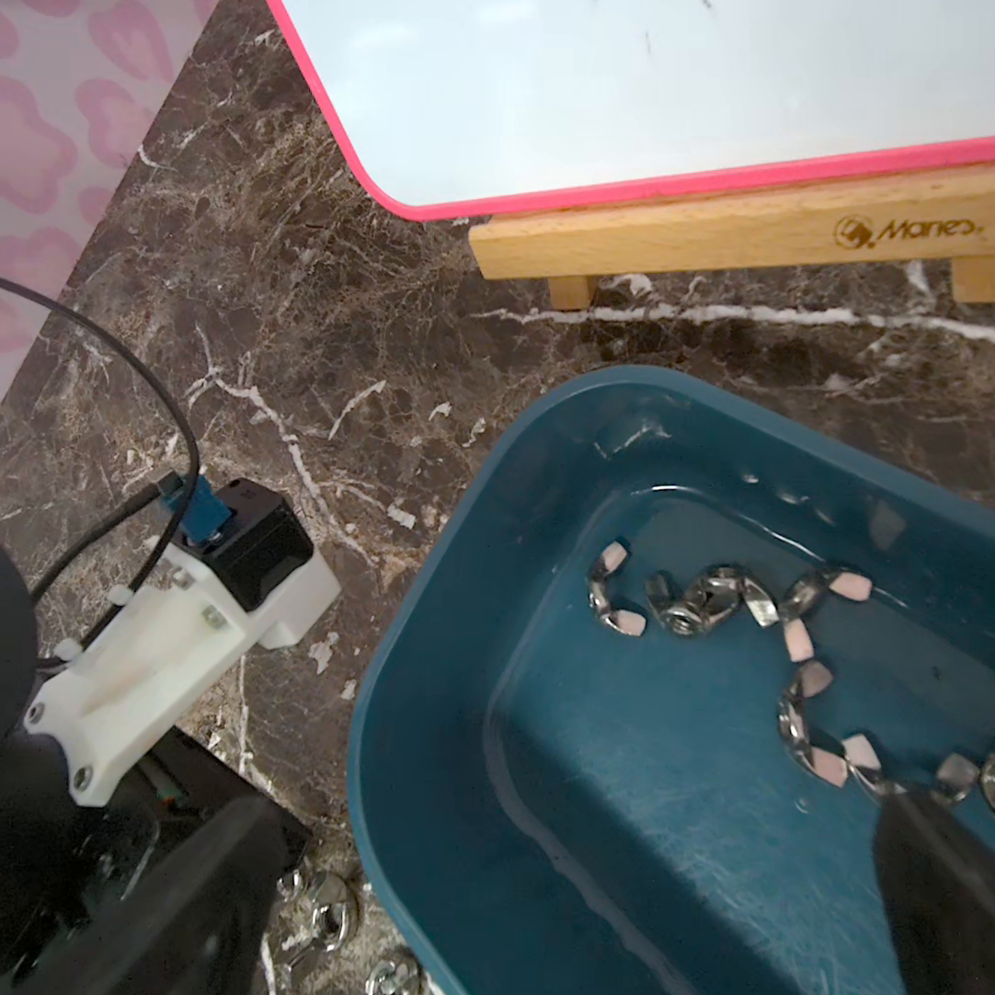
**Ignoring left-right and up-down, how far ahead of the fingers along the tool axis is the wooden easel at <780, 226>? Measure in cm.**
13.8 centimetres from the fingertips.

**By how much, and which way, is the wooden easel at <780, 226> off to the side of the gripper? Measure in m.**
Probably 0.063 metres right.

